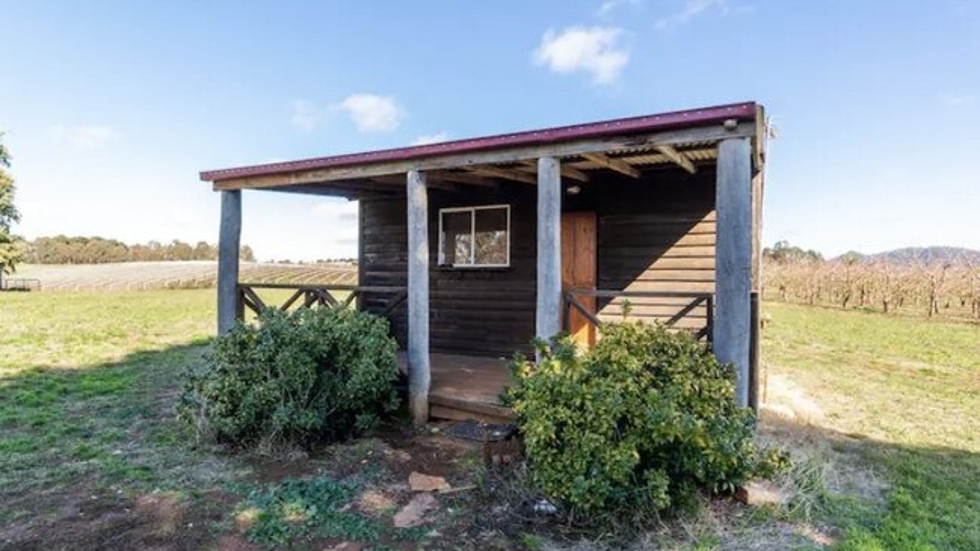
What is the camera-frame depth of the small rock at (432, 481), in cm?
424.2
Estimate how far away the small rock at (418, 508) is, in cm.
376.5
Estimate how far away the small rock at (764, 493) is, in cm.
376.8
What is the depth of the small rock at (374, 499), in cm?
389.8
